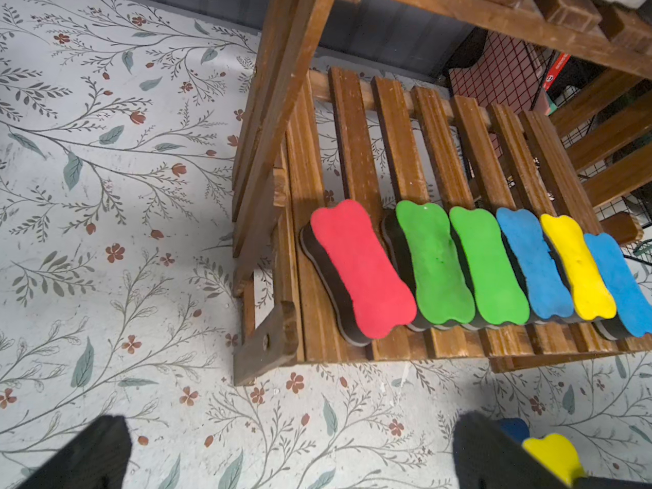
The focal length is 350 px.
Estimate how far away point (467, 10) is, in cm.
13.9
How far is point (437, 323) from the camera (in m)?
0.179
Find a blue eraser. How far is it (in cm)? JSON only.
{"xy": [548, 296], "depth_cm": 21.1}
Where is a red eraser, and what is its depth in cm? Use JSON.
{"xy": [384, 302], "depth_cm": 17.3}
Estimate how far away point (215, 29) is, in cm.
47.0
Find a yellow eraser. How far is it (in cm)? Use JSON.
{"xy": [593, 298], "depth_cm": 22.1}
